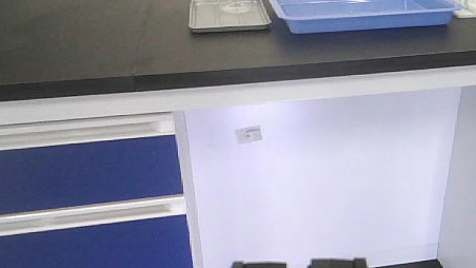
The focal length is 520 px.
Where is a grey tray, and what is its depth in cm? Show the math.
Location: (207, 17)
Endpoints: (190, 15), (268, 15)
Apparent span = 268 - 190 = 78 px
Actual span ≈ 14.9 cm
Depth = focal length · actual span / apparent span = 520 · 14.9 / 78 = 99.3 cm
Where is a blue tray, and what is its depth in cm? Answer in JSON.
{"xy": [324, 6], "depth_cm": 105.7}
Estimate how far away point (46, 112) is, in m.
0.726
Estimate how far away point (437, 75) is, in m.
0.811
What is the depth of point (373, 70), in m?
0.784
